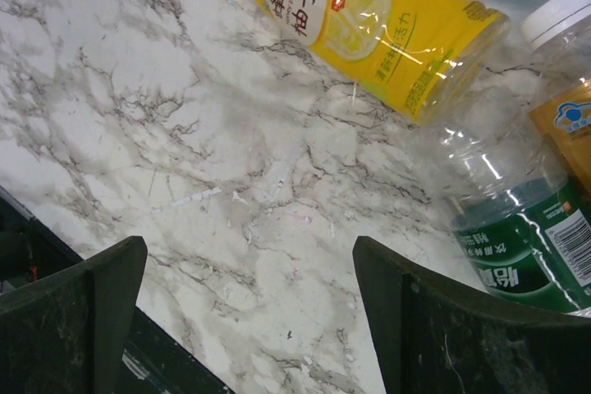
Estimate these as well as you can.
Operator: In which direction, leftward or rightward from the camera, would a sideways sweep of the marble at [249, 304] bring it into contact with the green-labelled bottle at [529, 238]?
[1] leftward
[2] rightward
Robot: [2] rightward
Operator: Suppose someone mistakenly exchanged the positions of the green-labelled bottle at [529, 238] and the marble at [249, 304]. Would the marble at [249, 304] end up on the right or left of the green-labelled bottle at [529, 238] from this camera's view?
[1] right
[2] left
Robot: [1] right
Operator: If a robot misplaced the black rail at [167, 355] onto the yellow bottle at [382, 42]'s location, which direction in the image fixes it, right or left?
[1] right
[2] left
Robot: [2] left
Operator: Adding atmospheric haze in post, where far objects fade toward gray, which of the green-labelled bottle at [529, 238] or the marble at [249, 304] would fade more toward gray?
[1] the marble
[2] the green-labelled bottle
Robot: [1] the marble
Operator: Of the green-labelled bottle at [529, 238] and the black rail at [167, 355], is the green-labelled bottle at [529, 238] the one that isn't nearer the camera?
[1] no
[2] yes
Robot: [1] no
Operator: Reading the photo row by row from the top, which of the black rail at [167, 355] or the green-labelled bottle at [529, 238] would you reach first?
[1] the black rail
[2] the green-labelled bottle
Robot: [2] the green-labelled bottle
